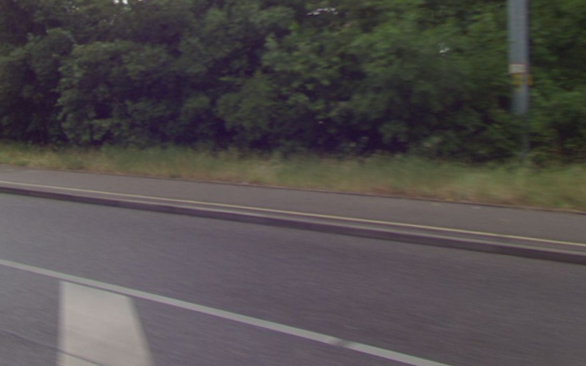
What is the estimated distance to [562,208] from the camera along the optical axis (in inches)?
384

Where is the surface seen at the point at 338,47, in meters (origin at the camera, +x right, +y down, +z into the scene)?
(0.89, -2.60, 13.55)

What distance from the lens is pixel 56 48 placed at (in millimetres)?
16660

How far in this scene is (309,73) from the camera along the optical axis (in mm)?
13726

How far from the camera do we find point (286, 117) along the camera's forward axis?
590 inches

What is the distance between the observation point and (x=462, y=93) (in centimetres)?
1353

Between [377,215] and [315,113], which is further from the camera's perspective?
[315,113]

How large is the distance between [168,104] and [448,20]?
6.46 metres

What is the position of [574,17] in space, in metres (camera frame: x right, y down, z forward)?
(5.42, -3.20, 14.29)

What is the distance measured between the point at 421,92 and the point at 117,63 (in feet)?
25.1

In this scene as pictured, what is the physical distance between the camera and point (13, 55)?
54.4ft

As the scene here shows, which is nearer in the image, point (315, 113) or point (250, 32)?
point (315, 113)

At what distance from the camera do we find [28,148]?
1774cm

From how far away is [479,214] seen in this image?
9.35 m

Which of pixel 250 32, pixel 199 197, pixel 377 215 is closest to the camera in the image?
pixel 377 215

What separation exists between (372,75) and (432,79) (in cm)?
130

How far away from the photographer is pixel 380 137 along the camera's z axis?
1453 centimetres

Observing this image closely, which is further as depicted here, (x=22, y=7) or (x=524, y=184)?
(x=22, y=7)

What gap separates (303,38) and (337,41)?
26.8 inches

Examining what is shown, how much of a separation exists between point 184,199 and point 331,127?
4778 millimetres

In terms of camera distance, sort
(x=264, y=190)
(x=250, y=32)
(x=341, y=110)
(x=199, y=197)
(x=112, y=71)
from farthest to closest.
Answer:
(x=112, y=71)
(x=250, y=32)
(x=341, y=110)
(x=264, y=190)
(x=199, y=197)

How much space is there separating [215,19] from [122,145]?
3.73 meters

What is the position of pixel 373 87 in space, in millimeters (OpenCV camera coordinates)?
(1504, -1788, 13296)
